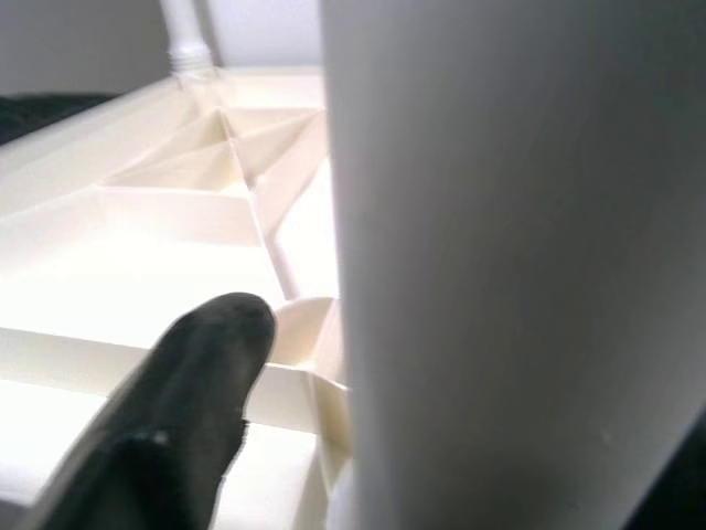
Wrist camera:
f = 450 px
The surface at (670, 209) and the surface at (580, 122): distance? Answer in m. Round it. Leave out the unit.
0.03
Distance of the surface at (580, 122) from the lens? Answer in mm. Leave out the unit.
105
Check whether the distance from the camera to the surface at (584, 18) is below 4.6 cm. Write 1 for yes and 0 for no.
0
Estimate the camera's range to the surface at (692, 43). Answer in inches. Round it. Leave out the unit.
4
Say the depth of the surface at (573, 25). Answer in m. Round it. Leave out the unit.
0.10
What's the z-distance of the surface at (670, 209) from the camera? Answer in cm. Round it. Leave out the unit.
10
